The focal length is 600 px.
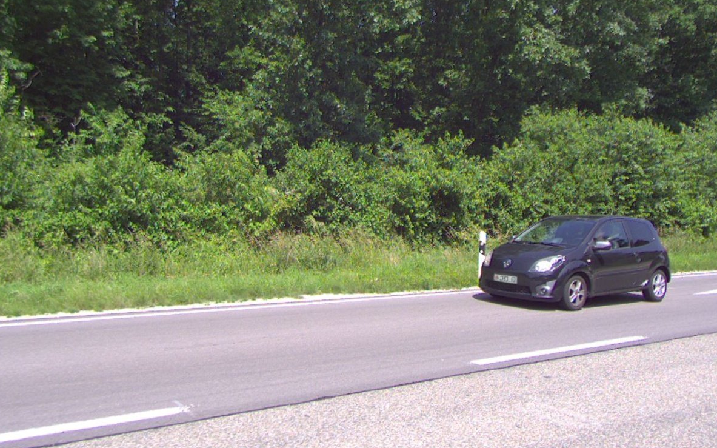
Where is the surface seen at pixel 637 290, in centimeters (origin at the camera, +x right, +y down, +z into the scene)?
(508, 116, 1171)

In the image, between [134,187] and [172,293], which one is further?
[134,187]

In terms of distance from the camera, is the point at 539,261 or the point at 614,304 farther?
the point at 539,261

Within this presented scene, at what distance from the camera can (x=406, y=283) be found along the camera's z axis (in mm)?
11915

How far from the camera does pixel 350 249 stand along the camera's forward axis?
1338 centimetres

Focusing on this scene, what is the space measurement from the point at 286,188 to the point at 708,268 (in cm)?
1099

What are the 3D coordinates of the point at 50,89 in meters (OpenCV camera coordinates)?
(-12.70, -5.33, 23.28)

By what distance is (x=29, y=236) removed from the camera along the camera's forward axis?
11733 mm

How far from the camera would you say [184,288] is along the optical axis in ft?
30.4

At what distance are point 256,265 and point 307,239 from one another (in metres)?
1.28

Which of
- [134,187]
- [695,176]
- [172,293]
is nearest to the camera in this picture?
[172,293]

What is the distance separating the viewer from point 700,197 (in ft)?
89.6

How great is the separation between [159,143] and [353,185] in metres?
17.1

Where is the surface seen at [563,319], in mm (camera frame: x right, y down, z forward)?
(2746, 1246, 8521)

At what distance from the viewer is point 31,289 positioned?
8451 millimetres

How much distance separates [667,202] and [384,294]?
66.8 ft

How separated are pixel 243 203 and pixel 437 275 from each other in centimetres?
538

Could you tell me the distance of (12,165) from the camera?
11348 mm

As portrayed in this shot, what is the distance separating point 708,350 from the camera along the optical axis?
22.6 feet

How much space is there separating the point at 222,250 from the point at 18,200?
4611 millimetres

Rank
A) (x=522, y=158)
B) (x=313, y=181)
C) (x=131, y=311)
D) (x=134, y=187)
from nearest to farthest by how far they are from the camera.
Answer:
(x=131, y=311)
(x=134, y=187)
(x=313, y=181)
(x=522, y=158)

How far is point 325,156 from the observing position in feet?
52.7

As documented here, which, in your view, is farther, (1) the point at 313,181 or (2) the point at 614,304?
(1) the point at 313,181
